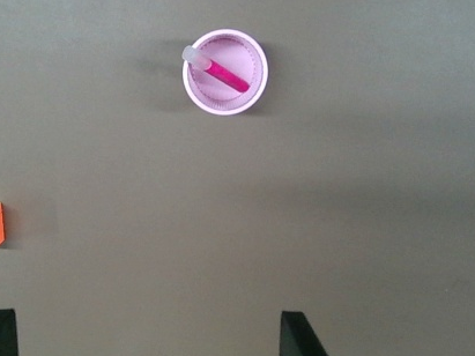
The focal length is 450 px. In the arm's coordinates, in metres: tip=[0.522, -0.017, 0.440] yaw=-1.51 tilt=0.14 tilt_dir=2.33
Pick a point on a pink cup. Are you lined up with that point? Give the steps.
Pink cup: pixel (234, 49)
Spot straight below the gripper: (205, 156)
Error right in the image: about 0.038 m
Error up in the image: about 0.136 m
Image right, in the arm's axes = (cos(yaw), sin(yaw)) = (cos(-1.51), sin(-1.51)) = (0.061, -0.998)
Image up, in the arm's axes = (-sin(yaw), cos(yaw)) = (0.998, 0.061)
Move = error right * image right + error up * image up = 0.038 * (0.061, -0.998) + 0.136 * (0.998, 0.061) = (0.138, -0.030) m
Goal = tip + move = (0.522, -0.017) + (0.138, -0.030) = (0.660, -0.047) m
Length of the move = sqrt(0.138^2 + (-0.030)^2) = 0.141 m
Lined up (within 0.02 m)? 0.141 >= 0.02, so no
